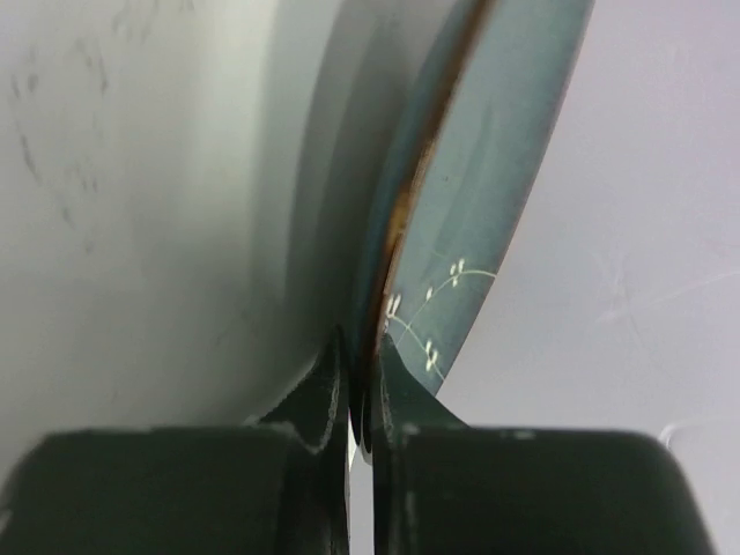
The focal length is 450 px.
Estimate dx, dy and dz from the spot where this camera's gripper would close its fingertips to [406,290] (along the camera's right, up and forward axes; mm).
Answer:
(16, 16, 21)

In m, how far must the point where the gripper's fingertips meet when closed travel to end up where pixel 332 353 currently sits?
0.030

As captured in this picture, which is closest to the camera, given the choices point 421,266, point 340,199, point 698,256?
point 340,199

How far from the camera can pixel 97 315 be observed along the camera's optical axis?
0.073 metres

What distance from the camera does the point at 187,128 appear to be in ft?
0.264

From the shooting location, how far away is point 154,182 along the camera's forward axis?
0.077 metres

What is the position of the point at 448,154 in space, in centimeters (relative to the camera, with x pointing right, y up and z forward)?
(2.9, 4.5, 16.3)

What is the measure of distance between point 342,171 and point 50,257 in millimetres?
88

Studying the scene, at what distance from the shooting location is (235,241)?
0.099 metres

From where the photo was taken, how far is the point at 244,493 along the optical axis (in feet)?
0.104

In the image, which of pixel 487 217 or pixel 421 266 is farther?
pixel 487 217

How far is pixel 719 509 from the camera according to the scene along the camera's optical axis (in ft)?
0.709

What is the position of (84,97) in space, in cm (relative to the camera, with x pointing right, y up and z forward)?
(-4.0, 2.5, 6.3)

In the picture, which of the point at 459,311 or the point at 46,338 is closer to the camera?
the point at 46,338

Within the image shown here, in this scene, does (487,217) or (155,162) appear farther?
(487,217)

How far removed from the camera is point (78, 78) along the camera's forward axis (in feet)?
0.201

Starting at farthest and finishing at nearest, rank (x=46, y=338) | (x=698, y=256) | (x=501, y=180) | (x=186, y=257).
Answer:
(x=698, y=256) > (x=501, y=180) > (x=186, y=257) > (x=46, y=338)

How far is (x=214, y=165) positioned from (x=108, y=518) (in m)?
0.070

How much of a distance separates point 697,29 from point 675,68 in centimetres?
2.4

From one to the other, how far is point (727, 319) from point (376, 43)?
0.720 feet

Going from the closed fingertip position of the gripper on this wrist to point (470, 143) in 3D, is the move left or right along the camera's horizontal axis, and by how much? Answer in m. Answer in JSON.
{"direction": "right", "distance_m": 0.041}

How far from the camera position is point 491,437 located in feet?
0.112

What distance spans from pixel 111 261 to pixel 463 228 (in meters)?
0.151

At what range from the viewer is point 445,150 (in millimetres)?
161

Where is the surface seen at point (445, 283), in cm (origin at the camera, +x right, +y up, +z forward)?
(3.5, -0.2, 20.3)

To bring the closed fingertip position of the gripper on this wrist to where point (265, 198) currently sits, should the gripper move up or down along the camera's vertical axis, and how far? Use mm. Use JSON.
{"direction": "up", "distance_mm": 39}
